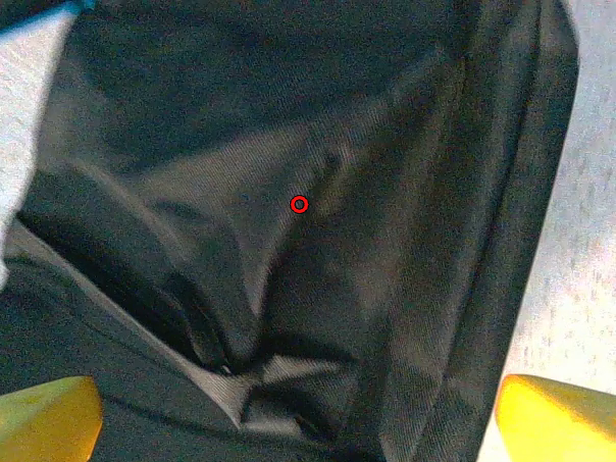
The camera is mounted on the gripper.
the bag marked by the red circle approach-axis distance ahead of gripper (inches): 3
